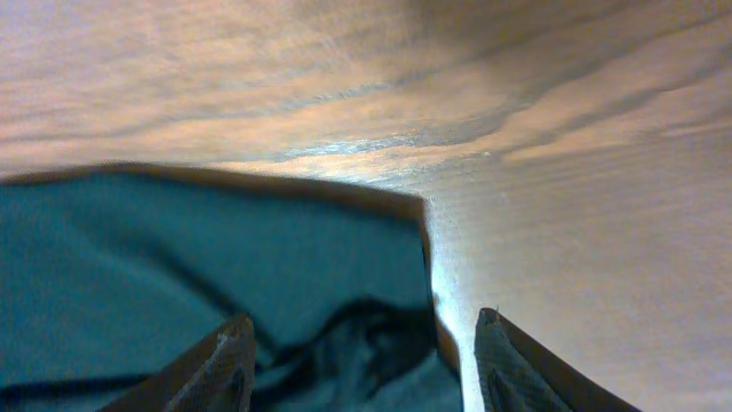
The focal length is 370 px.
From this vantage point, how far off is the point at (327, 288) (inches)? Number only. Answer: 8.8
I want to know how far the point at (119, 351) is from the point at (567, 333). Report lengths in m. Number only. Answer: 0.292
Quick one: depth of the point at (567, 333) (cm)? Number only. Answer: 21.2
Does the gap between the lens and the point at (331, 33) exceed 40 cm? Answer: No.
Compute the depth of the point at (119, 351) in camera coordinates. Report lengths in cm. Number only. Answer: 25.6
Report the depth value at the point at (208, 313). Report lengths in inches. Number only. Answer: 9.4
